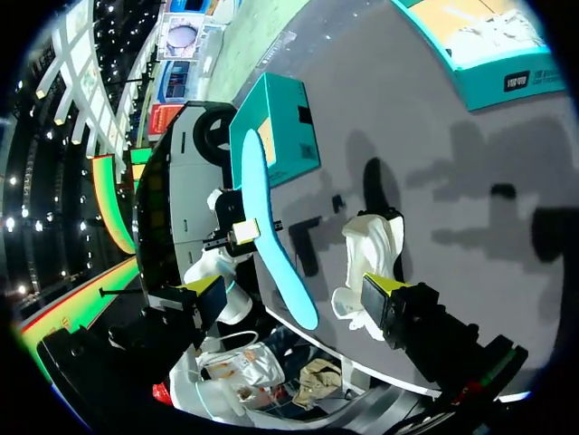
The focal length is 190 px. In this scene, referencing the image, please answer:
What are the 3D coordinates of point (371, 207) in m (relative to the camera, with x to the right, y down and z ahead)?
(0.169, -0.004, 0.395)

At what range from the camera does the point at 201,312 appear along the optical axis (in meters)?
0.07

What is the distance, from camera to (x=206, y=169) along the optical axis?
249.7 cm

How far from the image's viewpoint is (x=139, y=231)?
1.95 m

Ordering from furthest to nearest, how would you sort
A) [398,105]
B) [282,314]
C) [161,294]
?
[282,314] → [398,105] → [161,294]

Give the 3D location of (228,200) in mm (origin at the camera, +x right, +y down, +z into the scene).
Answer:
(-113, -14, 319)

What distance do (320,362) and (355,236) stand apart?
169.4 cm

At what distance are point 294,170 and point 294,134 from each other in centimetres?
10.8

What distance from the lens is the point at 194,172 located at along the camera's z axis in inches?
94.36

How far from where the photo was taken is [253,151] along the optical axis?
0.21m

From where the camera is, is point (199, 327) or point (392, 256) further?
point (392, 256)

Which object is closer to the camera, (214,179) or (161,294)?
(161,294)

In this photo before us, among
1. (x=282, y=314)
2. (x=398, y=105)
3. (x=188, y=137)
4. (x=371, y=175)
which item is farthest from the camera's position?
(x=188, y=137)

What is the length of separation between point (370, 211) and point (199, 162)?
262.8cm

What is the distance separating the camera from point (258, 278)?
1.02 metres

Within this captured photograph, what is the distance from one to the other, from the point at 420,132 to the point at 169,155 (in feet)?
9.32

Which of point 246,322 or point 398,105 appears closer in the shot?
point 398,105

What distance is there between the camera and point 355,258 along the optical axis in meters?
0.34

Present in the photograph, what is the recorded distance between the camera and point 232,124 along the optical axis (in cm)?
73.5

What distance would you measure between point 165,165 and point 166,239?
1026 millimetres

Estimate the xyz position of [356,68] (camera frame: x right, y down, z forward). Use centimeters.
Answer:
(15.4, -34.3, 35.9)

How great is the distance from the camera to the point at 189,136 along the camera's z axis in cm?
238.0

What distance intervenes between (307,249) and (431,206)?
410 mm
